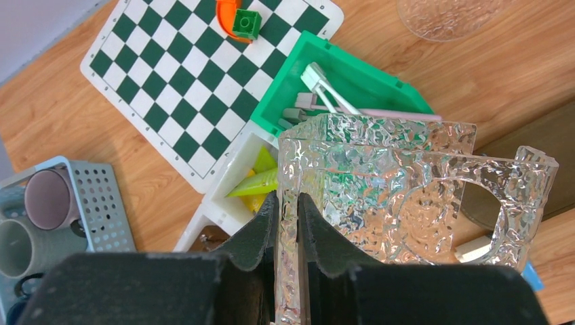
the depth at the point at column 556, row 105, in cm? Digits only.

33

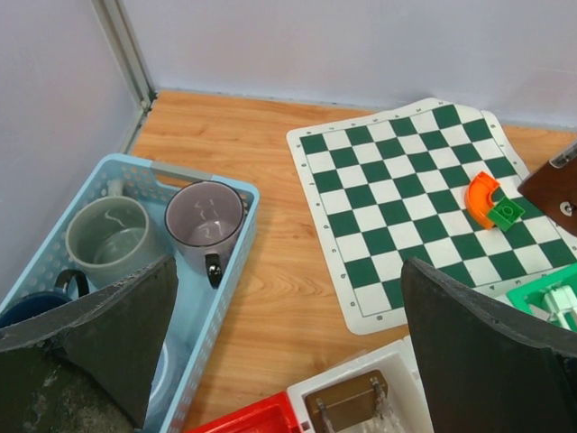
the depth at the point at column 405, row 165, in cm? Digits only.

58

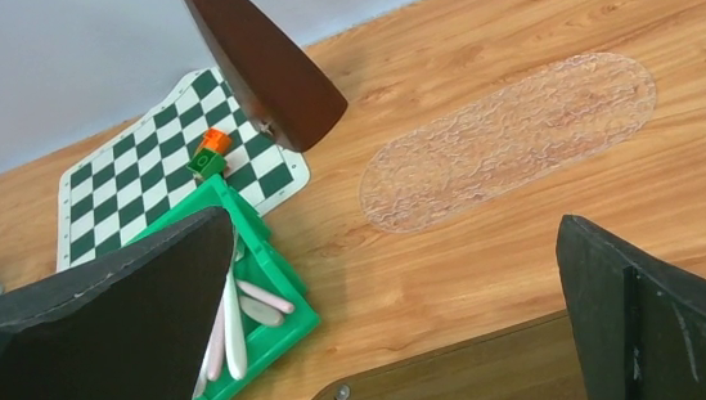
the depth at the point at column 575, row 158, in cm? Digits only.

46

